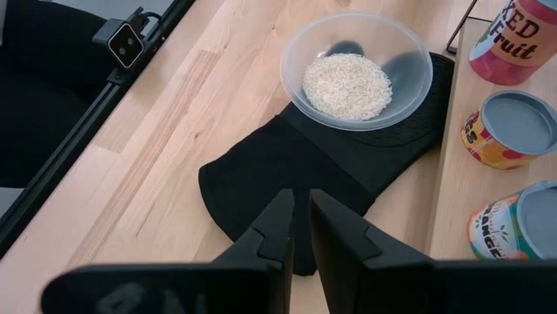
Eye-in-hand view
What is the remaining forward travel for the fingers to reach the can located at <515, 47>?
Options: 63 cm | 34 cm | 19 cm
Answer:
19 cm
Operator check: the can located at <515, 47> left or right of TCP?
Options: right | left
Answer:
right
